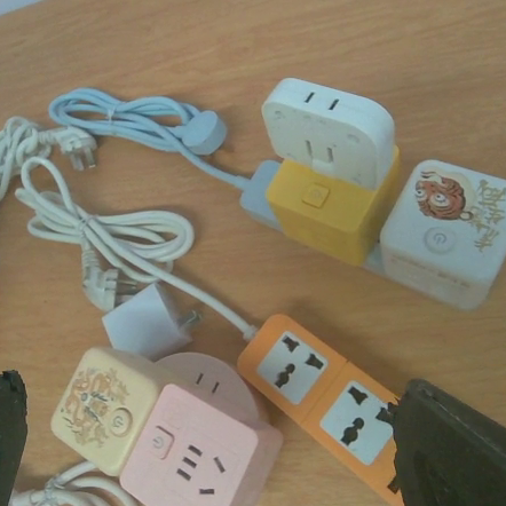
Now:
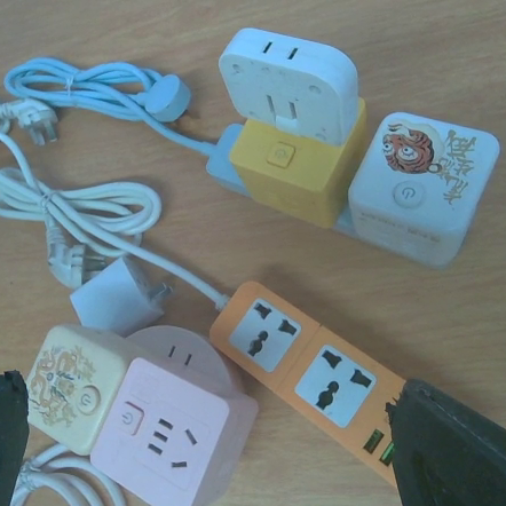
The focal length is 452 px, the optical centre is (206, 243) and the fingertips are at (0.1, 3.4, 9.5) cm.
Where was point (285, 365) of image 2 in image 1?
[311, 399]
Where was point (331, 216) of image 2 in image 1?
[361, 255]
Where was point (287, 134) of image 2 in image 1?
[323, 176]
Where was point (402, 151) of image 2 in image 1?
[434, 198]
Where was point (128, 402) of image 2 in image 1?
[159, 426]
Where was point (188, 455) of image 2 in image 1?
[216, 483]
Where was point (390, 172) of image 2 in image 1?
[422, 217]
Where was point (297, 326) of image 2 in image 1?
[324, 361]
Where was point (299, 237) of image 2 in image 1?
[327, 273]
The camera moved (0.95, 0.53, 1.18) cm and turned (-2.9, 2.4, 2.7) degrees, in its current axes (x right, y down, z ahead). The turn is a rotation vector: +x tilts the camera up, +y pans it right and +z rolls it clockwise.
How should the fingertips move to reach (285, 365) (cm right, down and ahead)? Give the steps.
Same point in image 1: (311, 399)
Lens distortion: small, but there's too little parallax to triangulate reliably
Depth by eye ≈ 26.4 cm
Right of the camera = (x - centre x) · depth / focal length = (285 - 206) · 26.4 / 452 = 4.6 cm
Down from the camera = (y - centre y) · depth / focal length = (365 - 243) · 26.4 / 452 = 7.1 cm
From the fingertips = (right, down, depth) - fingertips = (4.6, 7.1, 26.4) - (0.1, 3.4, 9.5) = (4.5, 3.7, 16.9) cm
Between the fingers? no
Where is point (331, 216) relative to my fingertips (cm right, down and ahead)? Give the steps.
Same point in image 1: (361, 255)
Lens distortion: small
Corrected for the turn = (361, 255) rotated by (2.9, -2.4, -2.7) degrees = (340, 225)
Shift in x = 340 - 331 = 9 px, too small to triangulate
Depth by eye ≈ 26.8 cm
Right of the camera = (x - centre x) · depth / focal length = (331 - 206) · 26.8 / 452 = 7.4 cm
Down from the camera = (y - centre y) · depth / focal length = (216 - 243) · 26.8 / 452 = -1.6 cm
From the fingertips = (right, down, depth) - fingertips = (7.4, -1.6, 26.8) - (0.1, 3.4, 9.5) = (7.3, -5.0, 17.3) cm
Between the fingers? no
